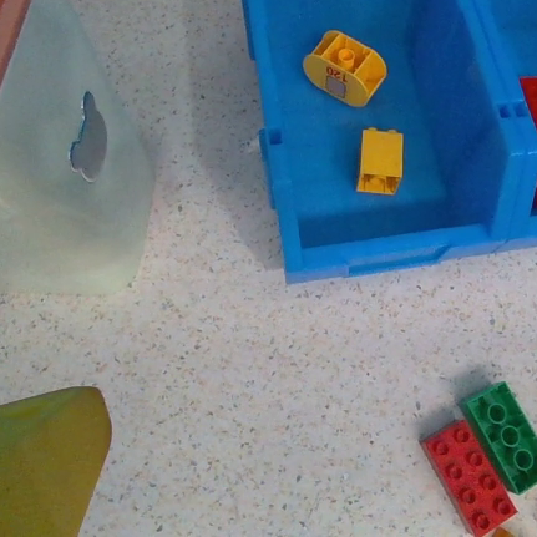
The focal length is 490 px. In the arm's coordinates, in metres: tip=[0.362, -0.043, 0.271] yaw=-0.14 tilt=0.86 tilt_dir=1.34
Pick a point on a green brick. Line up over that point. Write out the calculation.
Green brick: at (520, 459)
Where the gripper would land: (309, 428)
Offset right in the picture ≈ 0.141 m
Offset up in the picture ≈ -0.018 m
Picture right, in the arm's axes = (cos(yaw), sin(yaw)) = (cos(-0.14), sin(-0.14)) = (0.990, -0.140)
Picture up, in the arm's axes = (-sin(yaw), cos(yaw)) = (0.140, 0.990)
Move = offset right × picture right + offset up × picture up = 0.141 × (0.990, -0.140) + (-0.018) × (0.140, 0.990) = (0.137, -0.038) m
Target = tip + move = (0.362, -0.043) + (0.137, -0.038) = (0.499, -0.081) m
Length of the move = √(0.137² + (-0.038)²) = 0.142 m
Lined up before the move (within 0.02 m)? 0.142 ≥ 0.02, so no
